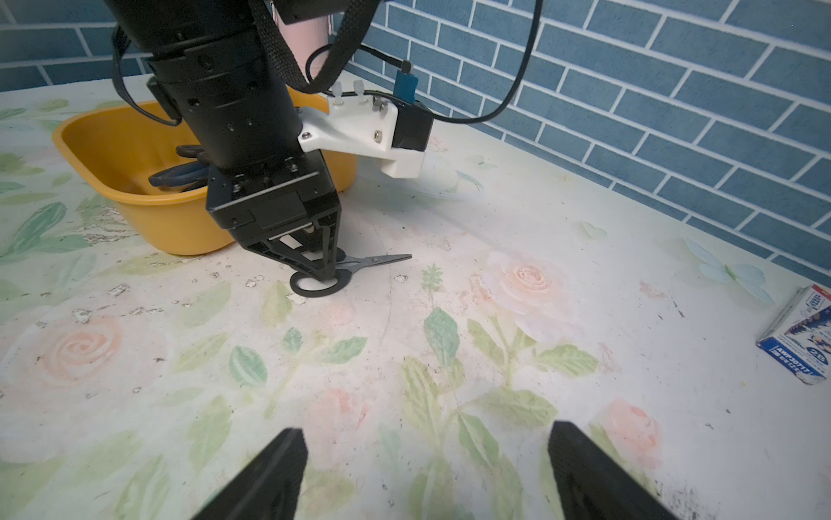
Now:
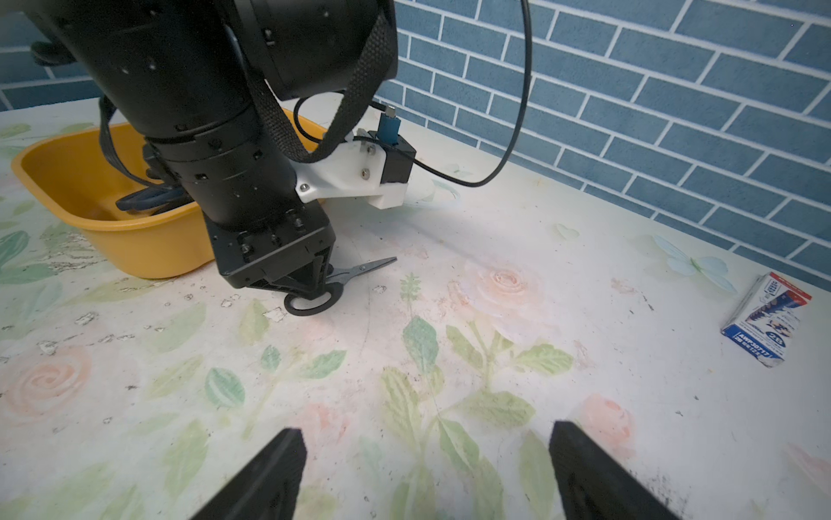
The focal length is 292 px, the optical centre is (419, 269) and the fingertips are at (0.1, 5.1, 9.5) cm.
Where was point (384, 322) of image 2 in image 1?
[405, 311]
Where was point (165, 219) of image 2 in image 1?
[194, 196]
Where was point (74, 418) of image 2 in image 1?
[105, 386]
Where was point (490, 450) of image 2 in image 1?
[510, 448]
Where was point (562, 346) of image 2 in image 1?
[586, 348]
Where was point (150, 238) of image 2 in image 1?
[179, 214]
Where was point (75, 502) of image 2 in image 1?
[106, 466]
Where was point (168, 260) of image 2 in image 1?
[196, 237]
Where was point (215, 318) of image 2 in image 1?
[239, 297]
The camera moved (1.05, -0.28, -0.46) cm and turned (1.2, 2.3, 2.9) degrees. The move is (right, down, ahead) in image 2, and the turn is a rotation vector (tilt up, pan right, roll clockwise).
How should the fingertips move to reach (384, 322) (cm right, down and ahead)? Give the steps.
In image 1: (405, 311)
Lens distortion: small
With the camera's turn undone = (405, 311) rotated by (-1.2, -2.3, -2.9) degrees = (395, 318)
Disparity in x = 395 - 384 = 11 px
Pixels from centre = 395 - 419 = -24 px
Depth = (focal length · move right - pixels from centre · move ahead) / disparity = (292 · 1.05 - (-24) · (-0.46)) / 11 = (306.6 - 11.04) / 11 = 295.56 / 11 = 26.9 cm
Right of the camera ≈ -3.3 cm
Down from the camera ≈ 4.5 cm
From the fingertips = (right, down, depth) - fingertips = (-3.3, 4.5, 26.9) - (0.1, 5.1, 9.5) = (-3.4, -0.6, 17.4) cm
If I closed now, would that point be between the fingertips? no
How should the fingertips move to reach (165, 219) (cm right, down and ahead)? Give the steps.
In image 1: (194, 196)
Lens distortion: small, but non-square pixels can throw off triangulation
Depth ≈ 21.6 cm
Right of the camera ≈ -18.9 cm
Down from the camera ≈ -3.5 cm
From the fingertips = (right, down, depth) - fingertips = (-18.9, -3.5, 21.6) - (0.1, 5.1, 9.5) = (-19.0, -8.6, 12.1) cm
If I closed now, would that point be between the fingertips? no
